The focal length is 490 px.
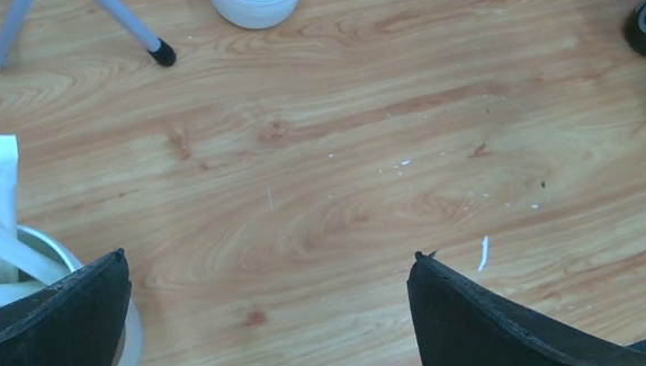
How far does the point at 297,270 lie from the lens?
41.1 cm

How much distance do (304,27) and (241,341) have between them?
1.029ft

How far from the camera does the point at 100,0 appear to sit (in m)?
0.370

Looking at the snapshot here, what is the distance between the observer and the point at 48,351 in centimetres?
8.8

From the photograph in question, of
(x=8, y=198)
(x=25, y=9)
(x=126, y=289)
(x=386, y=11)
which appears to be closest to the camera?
(x=126, y=289)

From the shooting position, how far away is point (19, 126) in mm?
416

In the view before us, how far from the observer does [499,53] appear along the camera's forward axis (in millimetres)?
530

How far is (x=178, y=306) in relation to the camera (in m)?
0.383

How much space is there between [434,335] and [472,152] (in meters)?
0.377

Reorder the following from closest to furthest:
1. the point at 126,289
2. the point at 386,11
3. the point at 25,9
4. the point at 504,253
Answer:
the point at 126,289, the point at 25,9, the point at 504,253, the point at 386,11

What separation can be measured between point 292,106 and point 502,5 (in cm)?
26.7

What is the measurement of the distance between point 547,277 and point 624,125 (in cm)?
19.0

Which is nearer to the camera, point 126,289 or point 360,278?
point 126,289

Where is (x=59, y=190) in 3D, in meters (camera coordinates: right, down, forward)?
(-0.229, 0.007, 0.401)

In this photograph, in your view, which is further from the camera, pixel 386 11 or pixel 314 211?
pixel 386 11

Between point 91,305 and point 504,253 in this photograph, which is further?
point 504,253

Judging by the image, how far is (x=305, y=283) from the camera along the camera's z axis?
16.07 inches

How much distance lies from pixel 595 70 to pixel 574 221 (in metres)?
0.175

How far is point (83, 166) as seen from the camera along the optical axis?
41.2 cm

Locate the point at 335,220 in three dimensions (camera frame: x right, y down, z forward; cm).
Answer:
(1.0, 3.3, 43.3)

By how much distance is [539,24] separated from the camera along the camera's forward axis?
55.4 cm

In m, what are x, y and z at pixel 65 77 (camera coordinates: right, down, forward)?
(-0.243, -0.100, 0.440)

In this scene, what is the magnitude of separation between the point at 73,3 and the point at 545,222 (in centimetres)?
50.1
